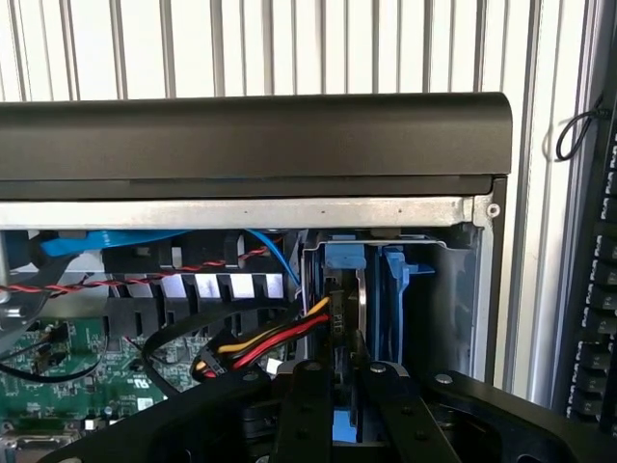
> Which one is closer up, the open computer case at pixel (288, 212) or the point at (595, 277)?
open computer case at pixel (288, 212)
